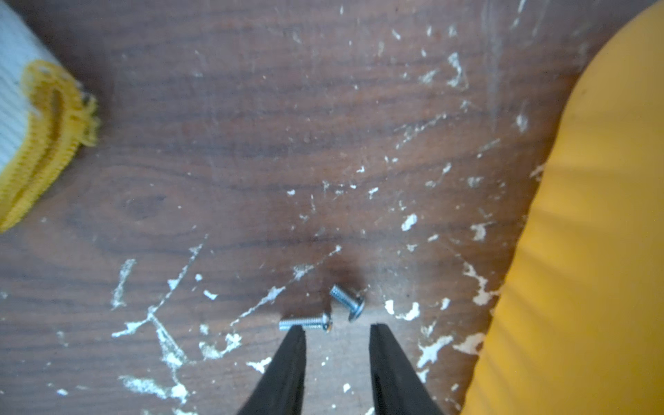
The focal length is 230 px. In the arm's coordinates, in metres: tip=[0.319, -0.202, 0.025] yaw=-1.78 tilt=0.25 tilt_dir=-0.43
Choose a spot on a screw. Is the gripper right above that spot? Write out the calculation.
Screw: pixel (353, 303)
Going straight down, the gripper lands at: (333, 313)
Gap right in the image ≈ 0.009 m
Gap up in the image ≈ 0.007 m
Image right, in the arm's axes = (cos(yaw), sin(yaw)) = (cos(-1.78), sin(-1.78)) = (-0.208, -0.978)
Image up, in the arm's axes = (-sin(yaw), cos(yaw)) = (0.978, -0.208)
Move = gap right · image right + gap up · image up = 0.009 · (-0.208, -0.978) + 0.007 · (0.978, -0.208) = (0.005, -0.010) m
New position = tip + move = (0.319, -0.202) + (0.005, -0.010) = (0.324, -0.212) m
Length of the move = √(0.005² + (-0.010)²) = 0.011 m
Lined up (within 0.02 m)? 0.011 < 0.02, so yes
